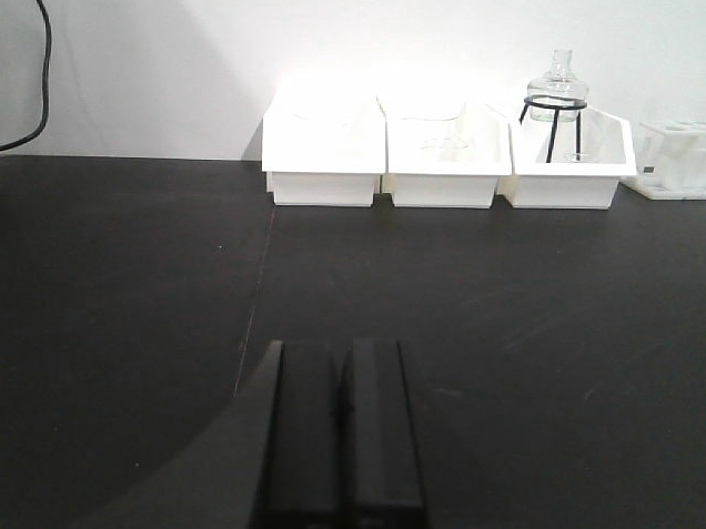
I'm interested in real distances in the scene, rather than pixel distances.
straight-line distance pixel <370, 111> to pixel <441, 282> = 13.2 in.
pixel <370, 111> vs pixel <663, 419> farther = Pixel <370, 111>.
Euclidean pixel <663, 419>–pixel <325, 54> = 25.6 in.
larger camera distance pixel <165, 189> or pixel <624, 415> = Pixel <165, 189>.
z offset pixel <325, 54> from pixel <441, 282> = 10.8 in.
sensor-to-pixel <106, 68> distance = 31.5 in.
